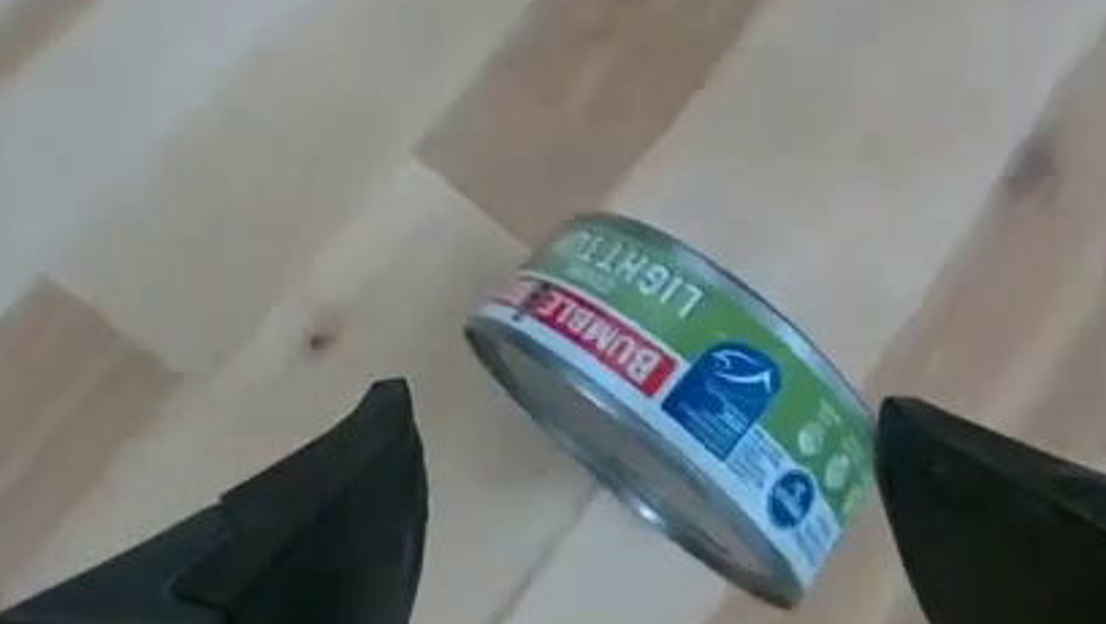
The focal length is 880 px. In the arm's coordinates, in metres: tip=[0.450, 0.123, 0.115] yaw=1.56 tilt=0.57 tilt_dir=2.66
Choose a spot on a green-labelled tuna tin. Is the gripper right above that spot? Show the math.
Green-labelled tuna tin: at (632, 343)
Spot straight below the gripper: (586, 424)
Error right in the image ≈ 0.007 m
Error up in the image ≈ 0.014 m
Image right, in the arm's axes = (cos(yaw), sin(yaw)) = (cos(1.56), sin(1.56)) = (0.011, 1.000)
Image up, in the arm's axes = (-sin(yaw), cos(yaw)) = (-1.000, 0.011)
Move = error right × image right + error up × image up = 0.007 × (0.011, 1.000) + 0.014 × (-1.000, 0.011) = (-0.014, 0.007) m
Goal = tip + move = (0.450, 0.123) + (-0.014, 0.007) = (0.436, 0.130) m
Distance to move = √((-0.014)² + 0.007²) = 0.016 m
Lined up (within 0.02 m)? 0.016 < 0.02, so yes
